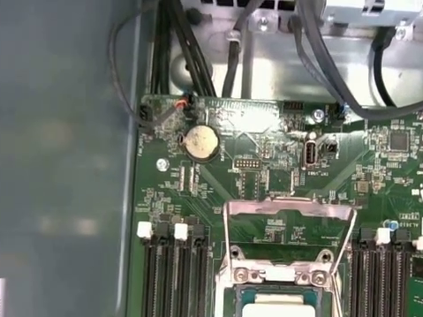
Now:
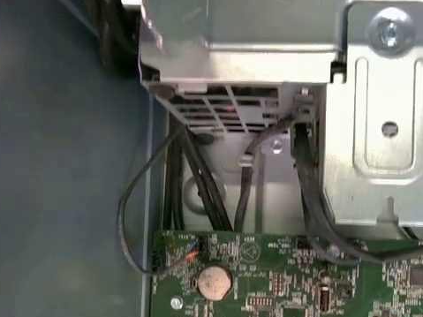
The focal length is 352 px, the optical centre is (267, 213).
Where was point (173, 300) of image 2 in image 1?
[159, 162]
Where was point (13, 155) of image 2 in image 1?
out of view
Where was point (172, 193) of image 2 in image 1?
[159, 67]
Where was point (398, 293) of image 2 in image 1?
[380, 156]
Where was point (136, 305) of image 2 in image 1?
[122, 156]
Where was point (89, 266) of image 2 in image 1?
[81, 63]
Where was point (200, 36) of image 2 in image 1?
out of view
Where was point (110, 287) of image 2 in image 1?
[99, 109]
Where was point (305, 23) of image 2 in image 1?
out of view
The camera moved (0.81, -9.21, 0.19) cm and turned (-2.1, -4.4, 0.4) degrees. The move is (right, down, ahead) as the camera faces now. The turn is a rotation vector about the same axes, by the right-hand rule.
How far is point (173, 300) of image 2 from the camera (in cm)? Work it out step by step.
In image 1: (159, 162)
Lens distortion: small
With the camera's turn undone = (159, 162) rotated by (2.1, 4.4, -0.4) degrees = (187, 151)
Disparity in y = 151 - 300 = -149 px
Pixels from centre = 151 - 213 = -62 px
Depth = (focal length · move down - pixels from centre · move ahead) / disparity = (352 · (-9.21) - (-62) · 0.19) / (-149) = (-3241.92 - (-11.78)) / (-149) = -3230.14 / (-149) = 21.7 cm
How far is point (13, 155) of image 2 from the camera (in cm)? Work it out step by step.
In image 1: out of view, so can't triangulate
Depth by eye ≈ 10.4 cm
